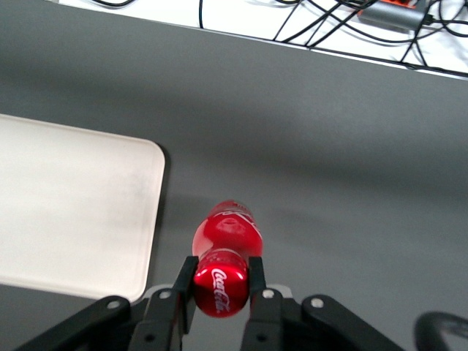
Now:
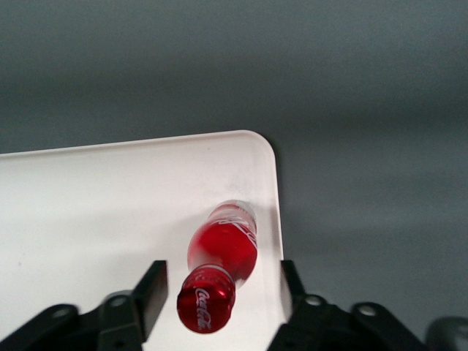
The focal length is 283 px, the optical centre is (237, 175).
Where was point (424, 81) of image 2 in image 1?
[276, 141]
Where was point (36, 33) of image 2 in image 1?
[21, 30]
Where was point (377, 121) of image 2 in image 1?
[240, 158]
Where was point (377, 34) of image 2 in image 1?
[254, 101]
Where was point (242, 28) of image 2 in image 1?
[166, 71]
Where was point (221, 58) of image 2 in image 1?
[147, 87]
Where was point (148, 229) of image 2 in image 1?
[67, 189]
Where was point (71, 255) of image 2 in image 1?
[7, 193]
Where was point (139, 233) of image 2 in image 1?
[60, 190]
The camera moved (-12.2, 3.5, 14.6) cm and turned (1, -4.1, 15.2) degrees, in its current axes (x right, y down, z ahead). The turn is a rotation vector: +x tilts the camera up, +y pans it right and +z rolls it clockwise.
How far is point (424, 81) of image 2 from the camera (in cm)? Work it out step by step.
Match in image 1: (276, 141)
Lens distortion: small
With the camera's turn undone = (276, 141) rotated by (-1, 4.1, -15.2) degrees = (287, 134)
Disparity in x = 287 - 424 = -137 px
Pixels from centre = 287 - 237 = 50 px
Depth = (focal length × move right - pixels from centre × move ahead) / disparity = (283 × (-12.2) - 50 × 14.6) / (-137) = (-3452.6 - 730) / (-137) = -4182.6 / (-137) = 30.5 cm
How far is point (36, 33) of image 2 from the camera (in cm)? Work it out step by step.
Match in image 1: (21, 30)
Lens distortion: small
With the camera's turn undone = (21, 30) rotated by (-1, 4.1, -15.2) degrees = (25, 99)
Disparity in y = 99 - 33 = 66 px
Pixels from centre = 99 - 175 = -76 px
Depth = (focal length × move down - pixels from centre × move ahead) / disparity = (283 × 3.5 - (-76) × 14.6) / 66 = (990.5 - (-1109.6)) / 66 = 2100.1 / 66 = 31.8 cm
